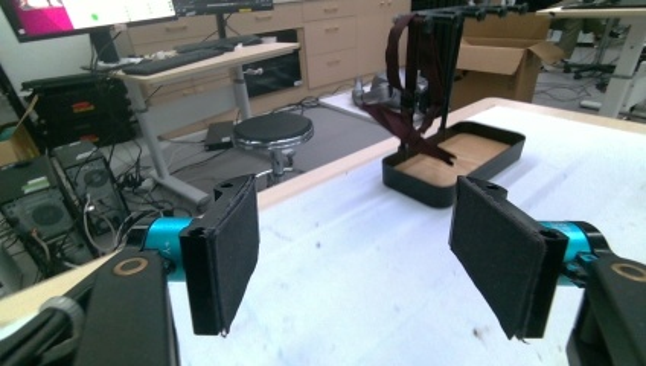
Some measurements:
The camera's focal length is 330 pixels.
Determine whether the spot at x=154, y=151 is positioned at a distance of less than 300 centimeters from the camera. yes
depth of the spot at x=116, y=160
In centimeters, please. 216.7 centimeters
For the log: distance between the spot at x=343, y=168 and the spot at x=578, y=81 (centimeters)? 342.7 centimeters
